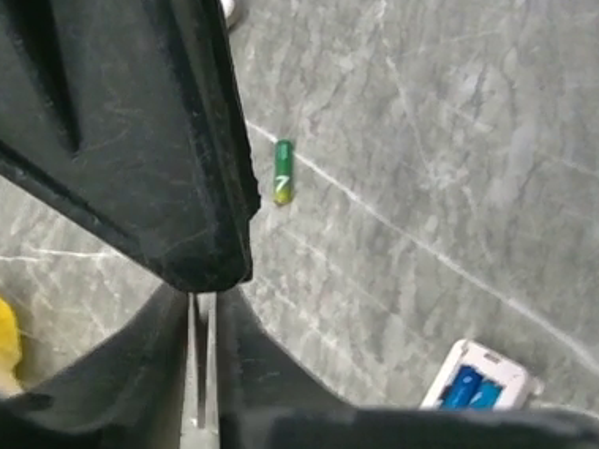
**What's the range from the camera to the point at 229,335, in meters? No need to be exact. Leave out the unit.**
0.10

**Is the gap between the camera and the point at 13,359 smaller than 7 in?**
no

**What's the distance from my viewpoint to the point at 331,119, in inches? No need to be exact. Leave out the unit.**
16

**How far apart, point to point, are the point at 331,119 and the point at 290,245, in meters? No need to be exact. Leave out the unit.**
0.09

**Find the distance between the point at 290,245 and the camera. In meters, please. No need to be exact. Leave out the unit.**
0.39

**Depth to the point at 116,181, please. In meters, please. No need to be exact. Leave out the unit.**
0.10

